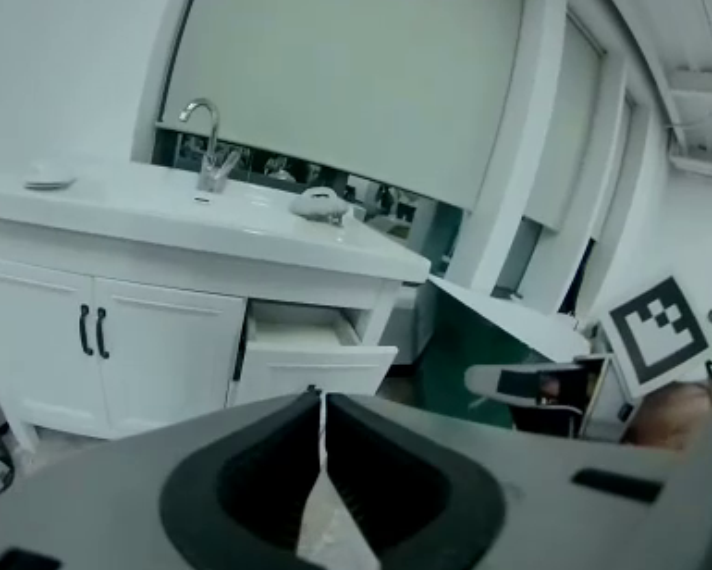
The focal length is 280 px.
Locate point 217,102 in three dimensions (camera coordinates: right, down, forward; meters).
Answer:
(-0.506, -0.679, 0.830)

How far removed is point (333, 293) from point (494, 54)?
157.7 cm

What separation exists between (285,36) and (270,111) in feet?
1.034

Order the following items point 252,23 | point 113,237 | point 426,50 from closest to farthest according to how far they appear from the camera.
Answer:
point 113,237, point 252,23, point 426,50

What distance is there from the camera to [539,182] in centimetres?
167.2

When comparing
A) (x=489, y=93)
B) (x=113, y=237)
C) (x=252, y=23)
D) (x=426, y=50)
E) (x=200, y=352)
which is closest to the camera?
(x=113, y=237)

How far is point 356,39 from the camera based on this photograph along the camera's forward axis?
906 millimetres

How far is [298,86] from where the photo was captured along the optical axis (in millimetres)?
915

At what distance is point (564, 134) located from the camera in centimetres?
160.2

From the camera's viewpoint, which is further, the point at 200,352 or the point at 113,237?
the point at 200,352

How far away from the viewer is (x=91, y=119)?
54.3cm

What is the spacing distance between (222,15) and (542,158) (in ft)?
6.453

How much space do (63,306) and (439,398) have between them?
4.030ft

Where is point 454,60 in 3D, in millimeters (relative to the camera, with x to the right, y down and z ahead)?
(510, -1071, 1092)

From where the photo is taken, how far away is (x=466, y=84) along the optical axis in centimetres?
117.1

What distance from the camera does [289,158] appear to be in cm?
104.2

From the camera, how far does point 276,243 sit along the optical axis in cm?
45.8

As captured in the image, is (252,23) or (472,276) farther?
(472,276)

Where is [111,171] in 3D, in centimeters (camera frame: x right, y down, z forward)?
(-68.4, -31.3, 57.1)

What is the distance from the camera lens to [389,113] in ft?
3.606

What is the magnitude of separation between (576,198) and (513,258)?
0.689m

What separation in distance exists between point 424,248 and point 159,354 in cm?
167.8

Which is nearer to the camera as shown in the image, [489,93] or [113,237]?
[113,237]
